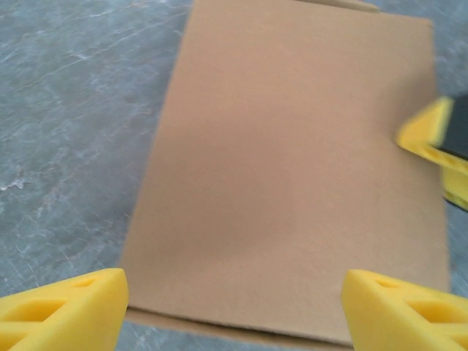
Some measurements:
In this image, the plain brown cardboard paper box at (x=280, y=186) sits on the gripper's right.
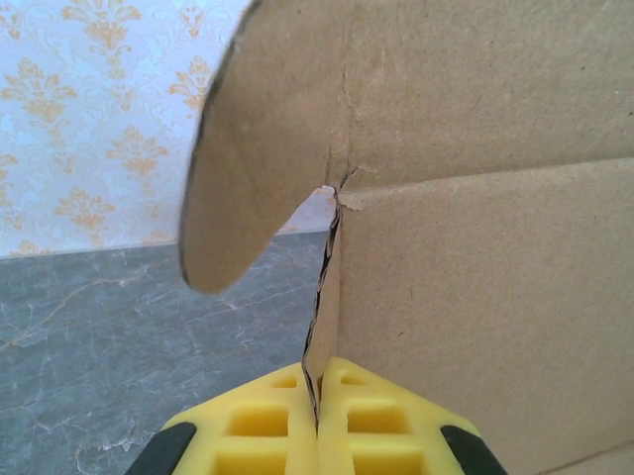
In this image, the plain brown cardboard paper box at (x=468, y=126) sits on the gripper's right.
